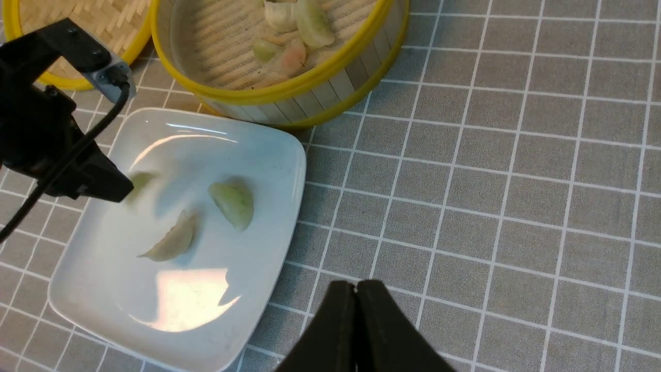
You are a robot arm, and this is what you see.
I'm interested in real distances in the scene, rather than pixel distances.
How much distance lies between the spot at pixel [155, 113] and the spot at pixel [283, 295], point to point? 0.246 m.
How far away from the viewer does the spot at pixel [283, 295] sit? 0.422 m.
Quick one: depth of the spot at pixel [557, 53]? 0.420 m.
